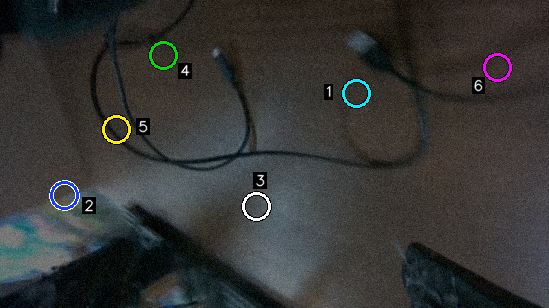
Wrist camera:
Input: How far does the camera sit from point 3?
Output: Maybe 32.1 cm.
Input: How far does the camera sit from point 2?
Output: About 85.8 cm from the camera.
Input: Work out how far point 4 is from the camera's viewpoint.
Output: It's roughly 35.1 cm from the lens.
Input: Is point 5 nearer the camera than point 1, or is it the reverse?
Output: The closer one is point 1.
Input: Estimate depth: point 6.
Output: I'd estimate 14.1 cm.
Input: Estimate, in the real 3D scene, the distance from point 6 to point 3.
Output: 24.7 cm or so.
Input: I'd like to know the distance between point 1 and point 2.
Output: Estimated: 98.2 cm.
